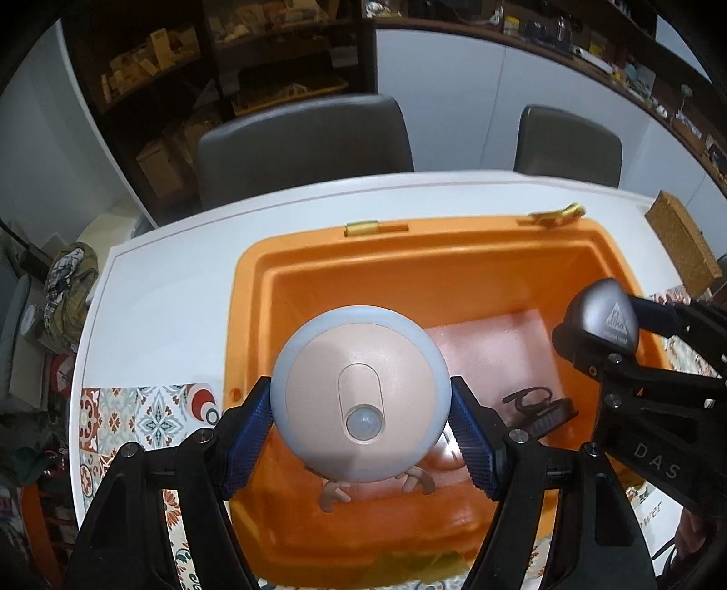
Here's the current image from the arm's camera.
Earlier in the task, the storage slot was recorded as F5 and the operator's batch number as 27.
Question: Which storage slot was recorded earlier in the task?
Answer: The storage slot recorded earlier was F5.

Question: If you measured from the camera, would the point at (523, 129) or the point at (337, 420) be closer?
Answer: The point at (337, 420).

Question: Tell which is farther away: the point at (421, 341) or the open orange bin seen at (409, 254).
Answer: The open orange bin seen at (409, 254).

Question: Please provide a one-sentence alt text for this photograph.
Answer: A black gripper holds a round, pale device above an open orange container on a white table.

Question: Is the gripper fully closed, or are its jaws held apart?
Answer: Open, with its jaws apart.

Question: Depth of the point at (178, 328) from the viewer? No need to be exact. Don't use digits.
Answer: Twelve inches.

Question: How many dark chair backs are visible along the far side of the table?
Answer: Two chair backs.

